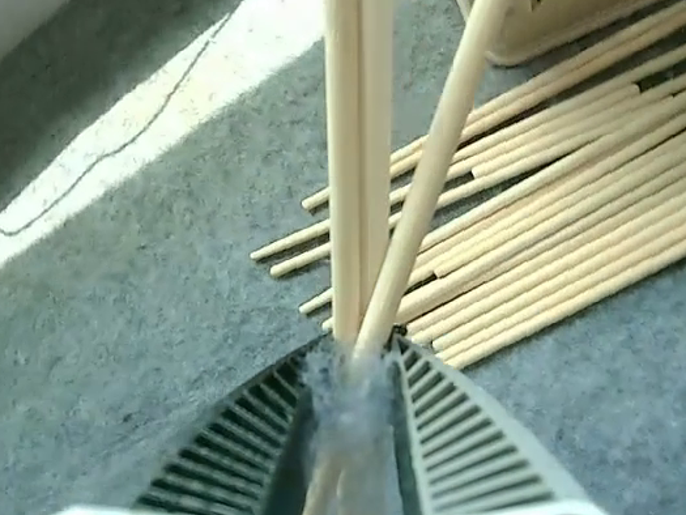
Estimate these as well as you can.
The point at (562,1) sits 25 centimeters from the camera.
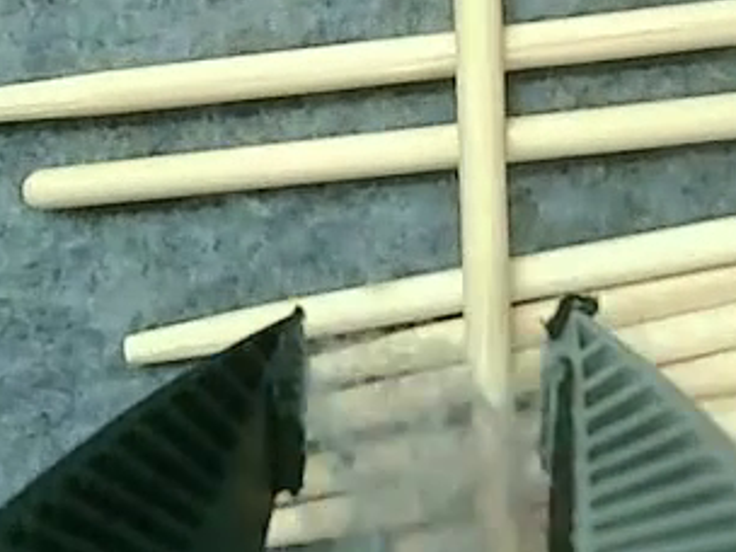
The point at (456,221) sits 14 centimeters from the camera.
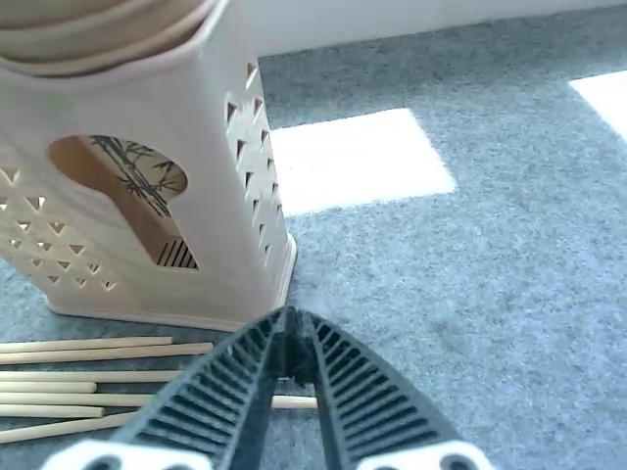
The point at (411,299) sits 25 centimeters from the camera.
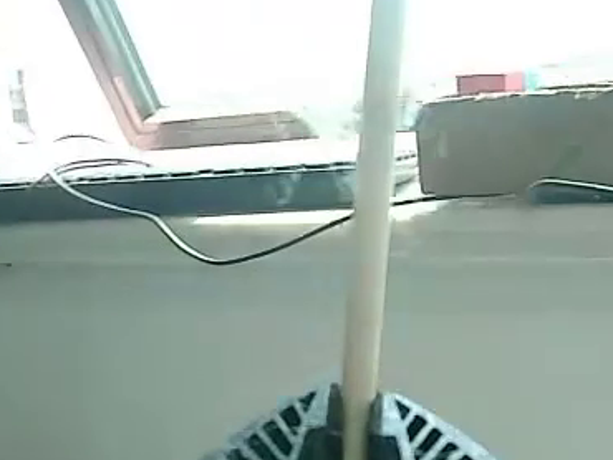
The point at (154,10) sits 82 centimeters from the camera.
